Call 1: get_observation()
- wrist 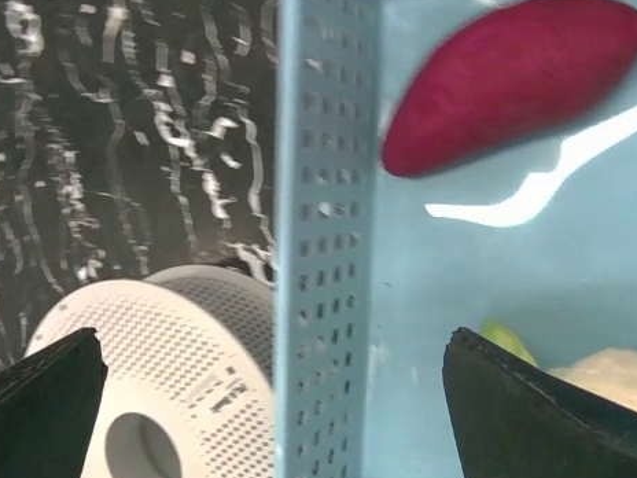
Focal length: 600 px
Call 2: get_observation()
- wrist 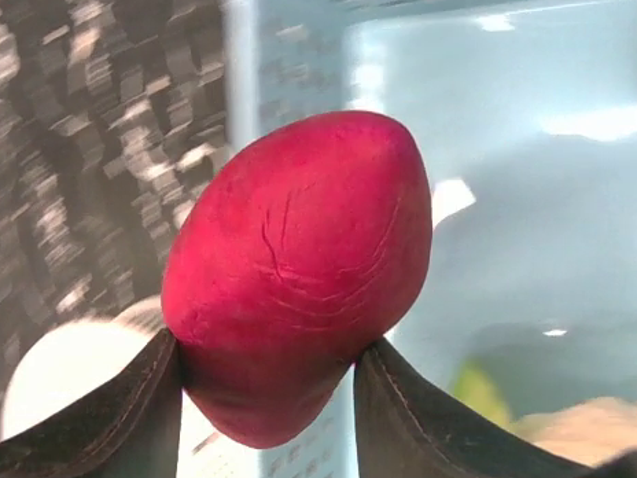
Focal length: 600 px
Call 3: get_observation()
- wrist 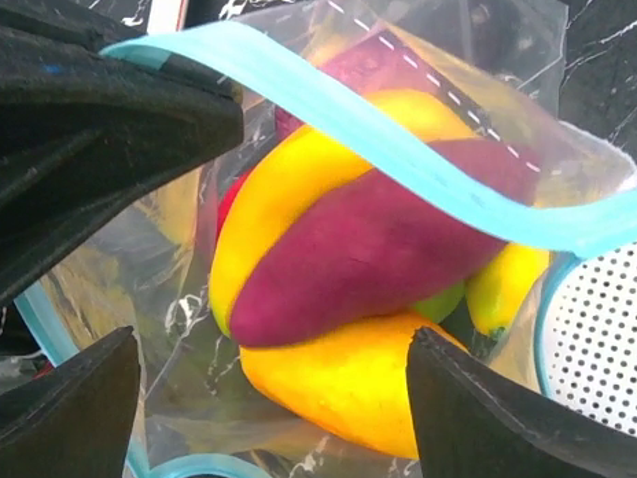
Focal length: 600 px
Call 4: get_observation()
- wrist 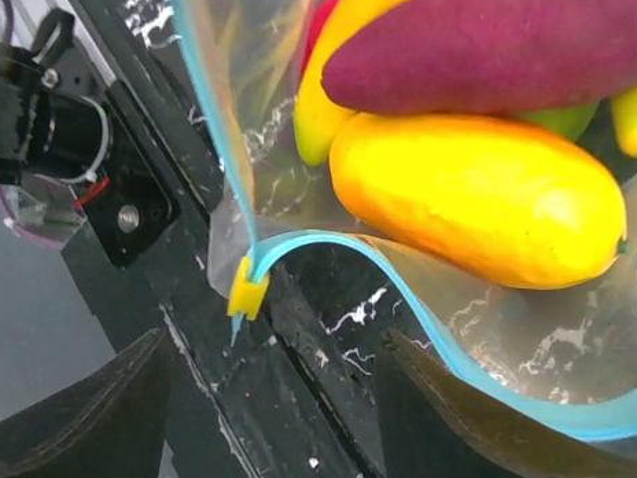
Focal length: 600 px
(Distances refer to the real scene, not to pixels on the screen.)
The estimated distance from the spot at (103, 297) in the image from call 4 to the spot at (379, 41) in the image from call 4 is 32.2 cm.
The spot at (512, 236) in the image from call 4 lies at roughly 18.6 cm from the camera.
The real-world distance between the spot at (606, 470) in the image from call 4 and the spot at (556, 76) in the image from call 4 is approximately 13.5 cm.
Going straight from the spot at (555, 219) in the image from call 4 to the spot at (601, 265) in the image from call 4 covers 2.1 cm.
